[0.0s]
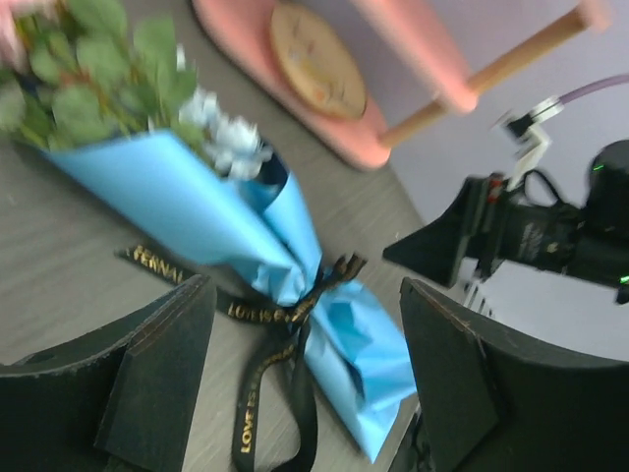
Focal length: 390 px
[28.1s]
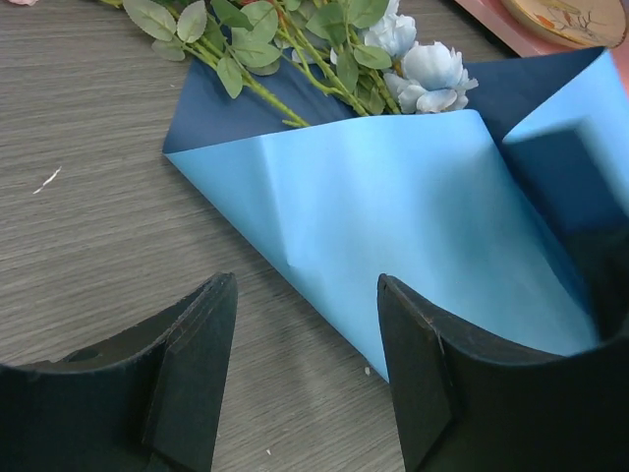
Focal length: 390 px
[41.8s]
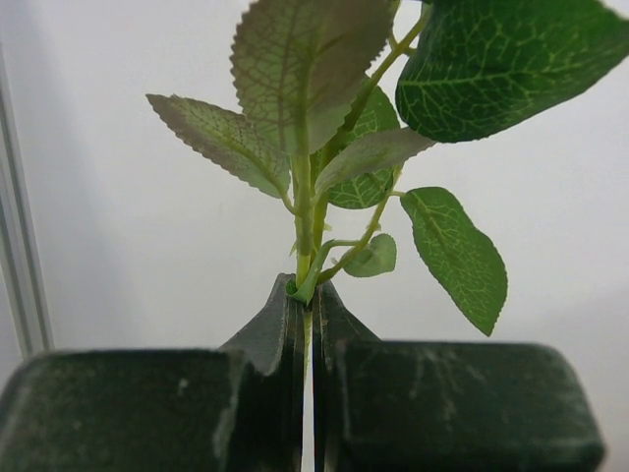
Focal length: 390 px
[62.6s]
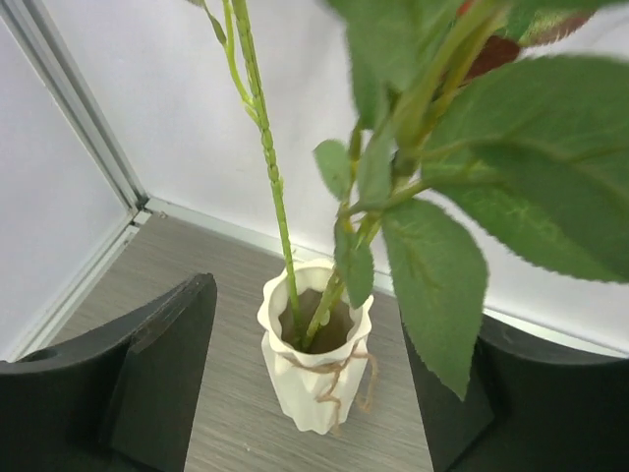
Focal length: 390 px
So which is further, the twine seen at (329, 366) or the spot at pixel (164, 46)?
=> the spot at pixel (164, 46)
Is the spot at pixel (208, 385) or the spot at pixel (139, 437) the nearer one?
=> the spot at pixel (139, 437)
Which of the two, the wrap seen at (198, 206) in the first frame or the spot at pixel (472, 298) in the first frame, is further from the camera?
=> the spot at pixel (472, 298) in the first frame
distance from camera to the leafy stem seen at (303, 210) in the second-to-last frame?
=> 11.2 centimetres
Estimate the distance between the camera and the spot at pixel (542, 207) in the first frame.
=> 32.4 centimetres
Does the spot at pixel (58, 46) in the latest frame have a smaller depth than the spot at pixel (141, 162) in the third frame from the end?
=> no
